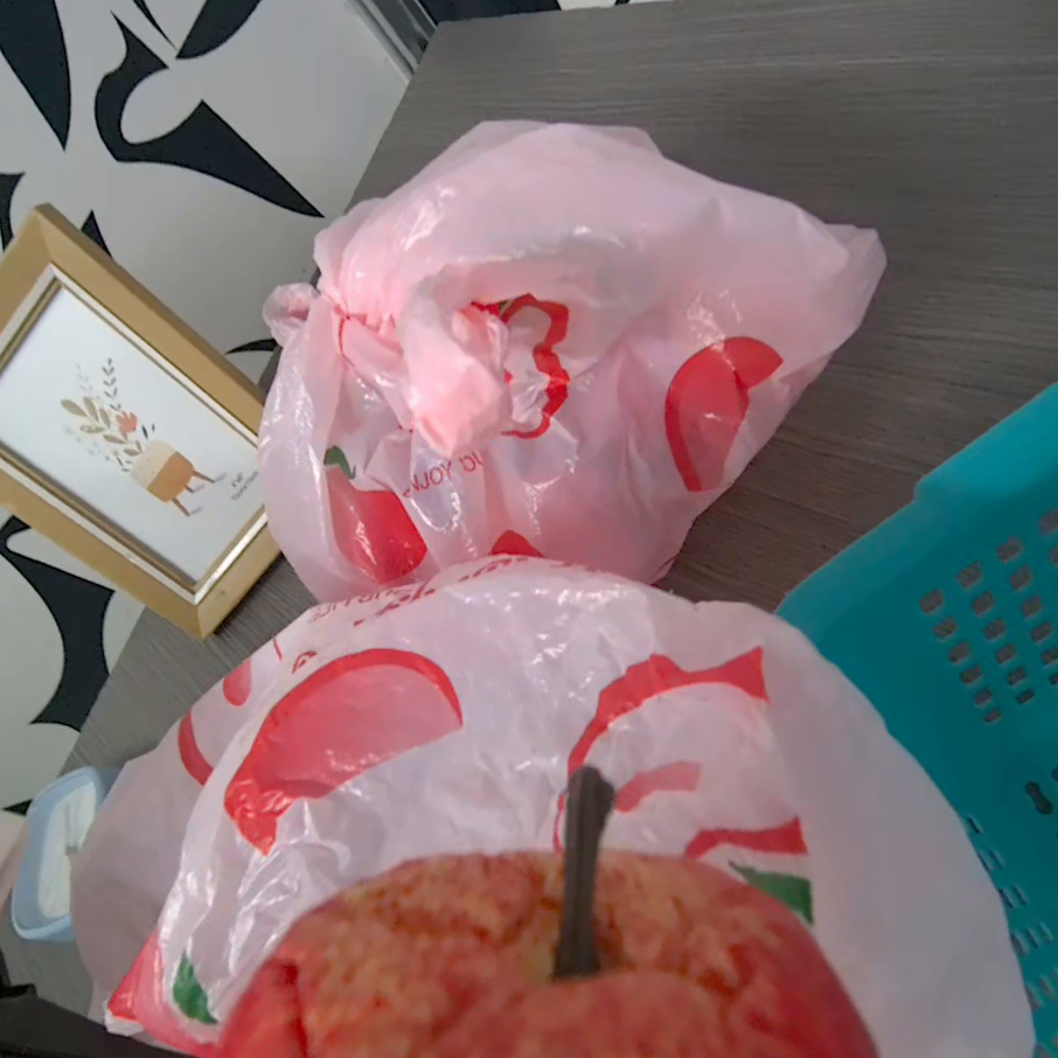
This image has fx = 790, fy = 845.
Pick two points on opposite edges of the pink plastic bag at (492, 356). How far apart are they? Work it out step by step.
Real span ≈ 21.2 cm
Edges: (278, 369), (848, 335)
Span in the image = √((848 - 278)² + (369 - 335)²) = 571 px
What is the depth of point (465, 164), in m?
0.248
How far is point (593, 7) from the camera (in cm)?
50.9
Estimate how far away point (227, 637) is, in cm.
51.2
